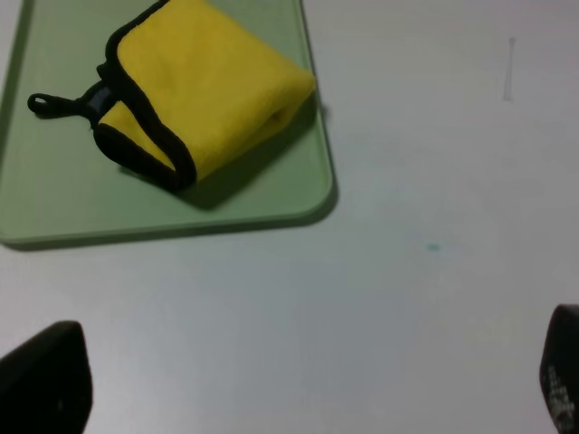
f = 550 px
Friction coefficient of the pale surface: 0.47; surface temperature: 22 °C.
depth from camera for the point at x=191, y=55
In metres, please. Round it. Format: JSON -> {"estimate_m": 0.41}
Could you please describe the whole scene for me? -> A folded yellow cloth with black trim and a small black loop rests in a shallow green tray. The tray sits at the upper left of a pale, mostly bare surface with a few faint marks. Two dark gripper tips show at the lower left and right edges.
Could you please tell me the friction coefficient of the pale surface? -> It is 0.47.
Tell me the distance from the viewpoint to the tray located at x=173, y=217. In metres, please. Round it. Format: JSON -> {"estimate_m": 0.39}
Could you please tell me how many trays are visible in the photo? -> There is one tray in view.
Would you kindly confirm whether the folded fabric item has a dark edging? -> Yes, it does.
